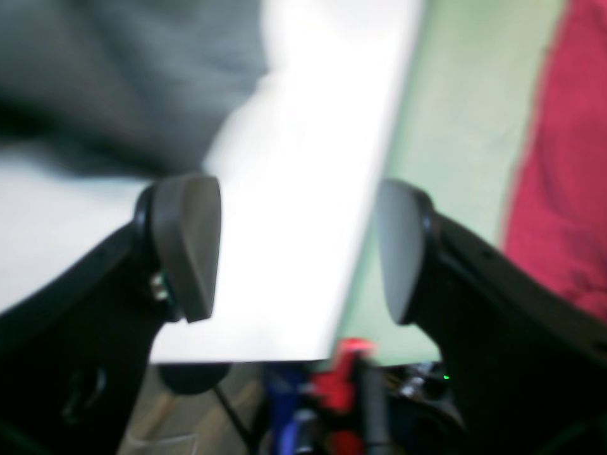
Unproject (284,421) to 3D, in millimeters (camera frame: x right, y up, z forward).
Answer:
(-17, -175, 311)

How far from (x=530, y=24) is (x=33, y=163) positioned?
392mm

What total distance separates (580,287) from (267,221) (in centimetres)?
49.8

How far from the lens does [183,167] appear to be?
0.178 meters

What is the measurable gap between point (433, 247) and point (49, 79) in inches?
6.19

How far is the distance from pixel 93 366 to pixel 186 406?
1.097 meters

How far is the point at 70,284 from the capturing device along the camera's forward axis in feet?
0.218

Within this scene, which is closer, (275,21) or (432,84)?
(275,21)

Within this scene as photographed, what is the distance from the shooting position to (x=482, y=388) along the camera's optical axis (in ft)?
0.231

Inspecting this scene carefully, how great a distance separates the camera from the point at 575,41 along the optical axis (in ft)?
1.178

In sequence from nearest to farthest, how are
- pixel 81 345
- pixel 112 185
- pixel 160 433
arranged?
pixel 81 345 → pixel 112 185 → pixel 160 433

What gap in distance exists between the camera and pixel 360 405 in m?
0.253

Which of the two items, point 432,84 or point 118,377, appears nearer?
point 118,377

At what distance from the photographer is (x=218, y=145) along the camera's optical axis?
186 mm

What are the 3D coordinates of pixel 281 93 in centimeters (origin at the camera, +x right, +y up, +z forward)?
(-1.3, 7.8, 20.1)

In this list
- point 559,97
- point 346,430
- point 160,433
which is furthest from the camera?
point 160,433

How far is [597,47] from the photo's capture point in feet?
1.269

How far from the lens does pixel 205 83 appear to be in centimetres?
17.6

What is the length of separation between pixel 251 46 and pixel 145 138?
76 millimetres

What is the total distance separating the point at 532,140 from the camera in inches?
13.68

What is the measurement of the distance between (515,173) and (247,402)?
1060mm

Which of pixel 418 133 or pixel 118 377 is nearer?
pixel 118 377

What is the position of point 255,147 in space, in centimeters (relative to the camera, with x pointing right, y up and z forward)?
(-2.7, 4.6, 19.9)
